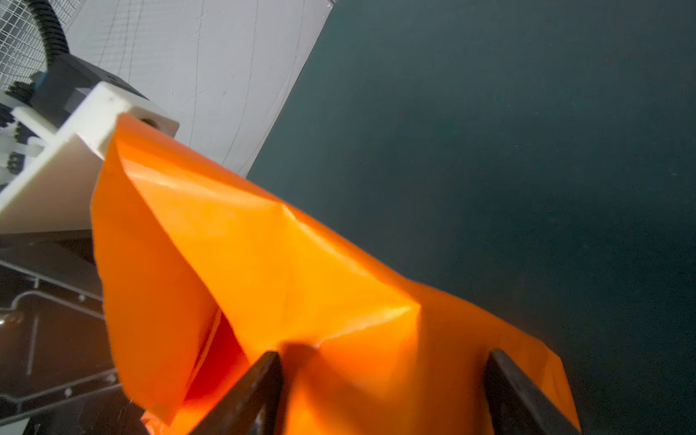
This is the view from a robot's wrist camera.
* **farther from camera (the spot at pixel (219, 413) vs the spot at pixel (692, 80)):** spot at pixel (692, 80)
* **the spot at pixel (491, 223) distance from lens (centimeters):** 20.1
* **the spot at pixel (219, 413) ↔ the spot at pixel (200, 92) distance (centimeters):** 63.7
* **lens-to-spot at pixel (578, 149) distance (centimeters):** 17.5
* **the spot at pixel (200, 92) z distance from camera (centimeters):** 58.8
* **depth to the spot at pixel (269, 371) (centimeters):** 9.2
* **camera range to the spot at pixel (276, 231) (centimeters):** 9.0
